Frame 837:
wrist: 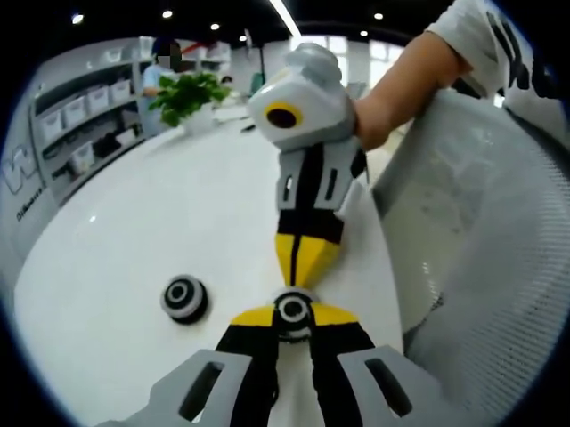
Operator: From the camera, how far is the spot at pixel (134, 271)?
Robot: That's 16.5cm.
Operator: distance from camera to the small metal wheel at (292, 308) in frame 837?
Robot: Maybe 12.7cm.
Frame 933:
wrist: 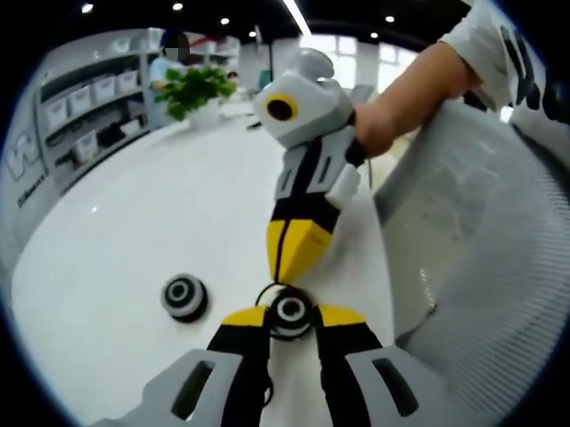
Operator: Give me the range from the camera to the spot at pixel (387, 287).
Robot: 15.4cm.
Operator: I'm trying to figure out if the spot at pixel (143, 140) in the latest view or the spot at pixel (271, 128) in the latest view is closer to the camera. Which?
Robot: The spot at pixel (271, 128) in the latest view, it seems.
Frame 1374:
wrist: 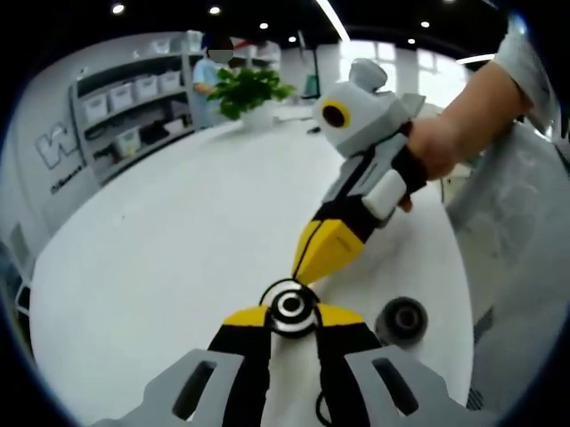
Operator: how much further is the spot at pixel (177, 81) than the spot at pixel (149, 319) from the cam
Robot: About 137.1cm further away.
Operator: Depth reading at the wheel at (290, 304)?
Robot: Roughly 12.2cm.
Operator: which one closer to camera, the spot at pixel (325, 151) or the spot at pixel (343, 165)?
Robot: Going with the spot at pixel (343, 165).
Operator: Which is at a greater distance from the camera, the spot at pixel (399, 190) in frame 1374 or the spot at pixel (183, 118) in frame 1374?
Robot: That would be the spot at pixel (183, 118) in frame 1374.
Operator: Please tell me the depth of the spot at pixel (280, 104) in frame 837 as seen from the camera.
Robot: Estimated at 10.4cm.
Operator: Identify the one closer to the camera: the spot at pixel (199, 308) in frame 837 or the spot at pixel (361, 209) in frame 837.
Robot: That would be the spot at pixel (199, 308) in frame 837.
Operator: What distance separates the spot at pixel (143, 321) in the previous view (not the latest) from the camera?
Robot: Maybe 12.1cm.
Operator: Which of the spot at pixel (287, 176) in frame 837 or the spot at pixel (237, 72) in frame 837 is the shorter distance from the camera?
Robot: Should be the spot at pixel (287, 176) in frame 837.
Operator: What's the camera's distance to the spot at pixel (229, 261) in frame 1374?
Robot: Close to 19.5cm.
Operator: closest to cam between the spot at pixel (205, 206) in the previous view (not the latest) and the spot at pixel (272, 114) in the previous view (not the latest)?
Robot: The spot at pixel (272, 114) in the previous view (not the latest) is nearer the lens.
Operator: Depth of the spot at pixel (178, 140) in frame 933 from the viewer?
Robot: It's about 59.1cm away.
